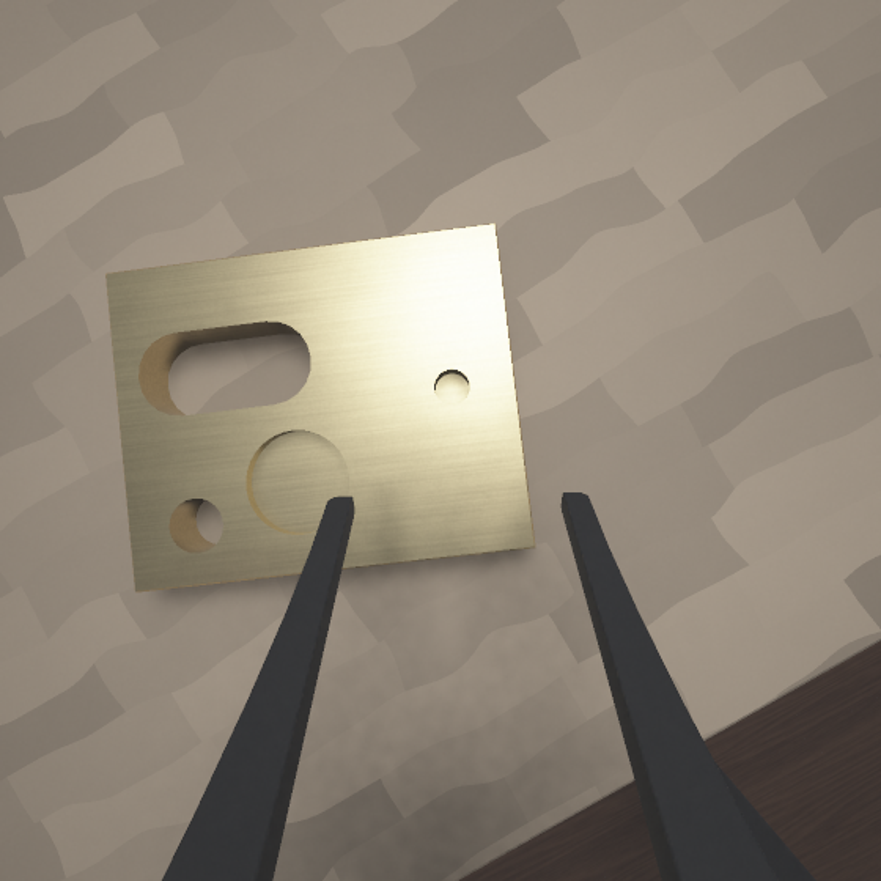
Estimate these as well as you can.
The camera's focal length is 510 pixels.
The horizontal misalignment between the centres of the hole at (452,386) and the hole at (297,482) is 5 centimeters.
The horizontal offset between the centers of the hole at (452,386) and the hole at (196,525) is 9 centimeters.
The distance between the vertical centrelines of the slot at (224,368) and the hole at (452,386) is 7 centimeters.
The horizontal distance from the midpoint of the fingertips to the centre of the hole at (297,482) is 5 centimeters.
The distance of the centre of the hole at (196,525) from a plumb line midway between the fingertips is 8 centimeters.
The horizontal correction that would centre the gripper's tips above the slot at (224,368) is 8 centimeters.
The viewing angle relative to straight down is 3 degrees.
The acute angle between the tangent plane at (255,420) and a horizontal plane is 0 degrees.
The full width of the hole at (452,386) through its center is 1 centimeter.
